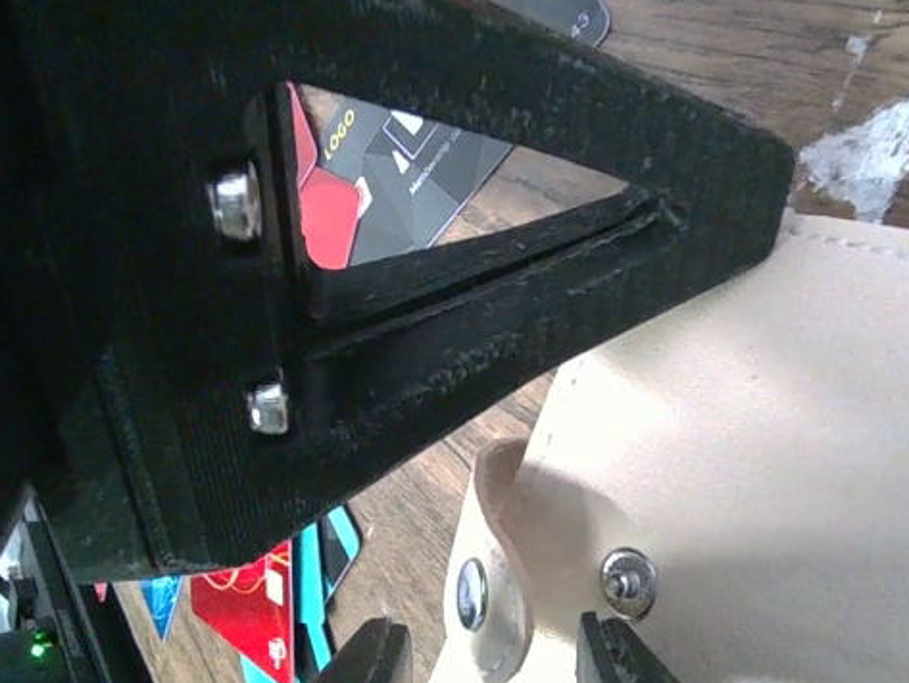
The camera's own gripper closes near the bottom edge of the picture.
The gripper tips — how far from the black VIP card near [414, 170], in m? Leave out the unit.

0.11

